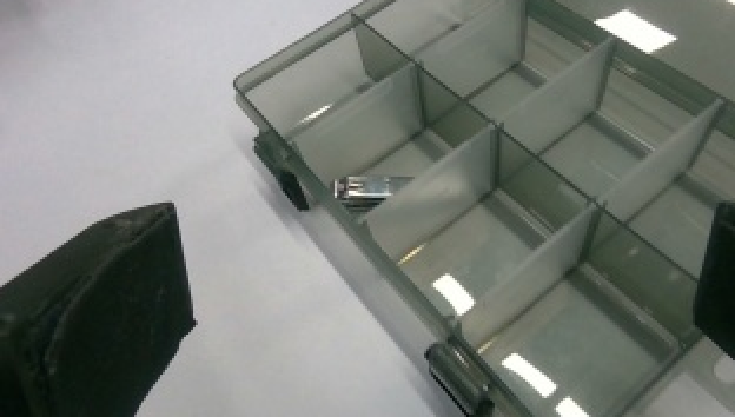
- Tell me whether point 641,184 is closer to the camera than point 194,64.
- Yes.
- Point 298,206 is how far from point 194,64? Reply in plain English.
- Approximately 137 millimetres.
- Does point 250,260 appear deeper in the image than point 88,36?
- No.
- How far does point 580,163 lie from the point of view of this shot? Reply in plain English.
- Around 216 millimetres.
